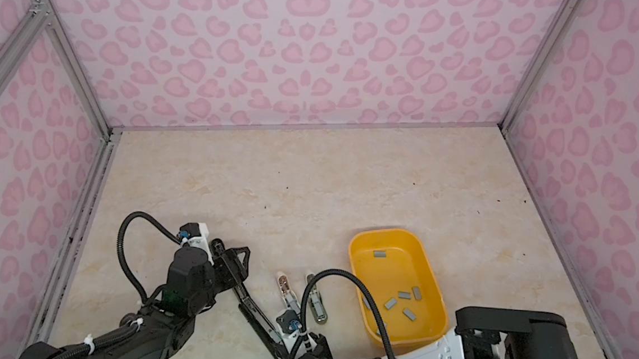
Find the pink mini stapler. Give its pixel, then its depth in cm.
(281, 277), 86.9 cm
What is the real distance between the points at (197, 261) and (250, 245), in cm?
30.9
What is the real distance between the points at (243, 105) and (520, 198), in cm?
77.8
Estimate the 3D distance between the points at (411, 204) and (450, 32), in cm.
43.9
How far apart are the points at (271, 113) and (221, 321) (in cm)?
60.2
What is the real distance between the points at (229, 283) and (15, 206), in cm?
49.0
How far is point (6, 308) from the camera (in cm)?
85.1
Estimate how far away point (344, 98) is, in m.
1.196
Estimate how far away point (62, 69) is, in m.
1.065
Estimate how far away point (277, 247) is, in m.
0.992
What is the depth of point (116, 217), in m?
1.050
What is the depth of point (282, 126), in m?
1.256
